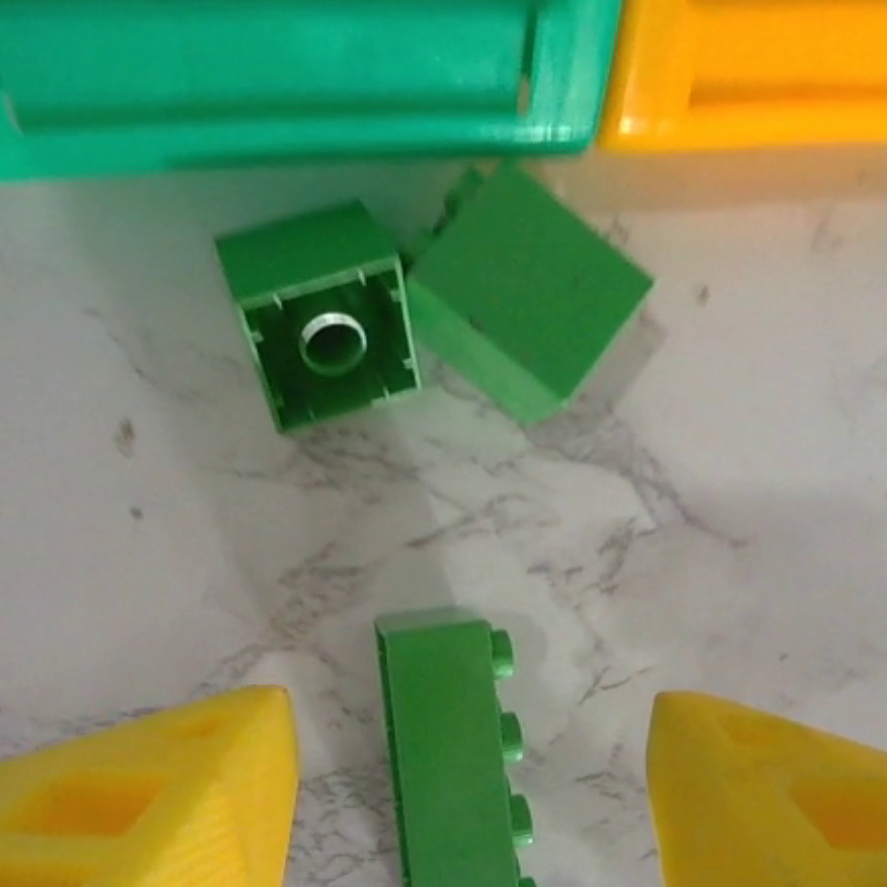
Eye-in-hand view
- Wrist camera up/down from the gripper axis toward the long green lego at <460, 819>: down
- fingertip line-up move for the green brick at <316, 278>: left: 29 mm, up: 34 mm
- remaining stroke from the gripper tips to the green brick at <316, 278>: 74 mm
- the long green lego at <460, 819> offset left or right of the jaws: left: 2 mm
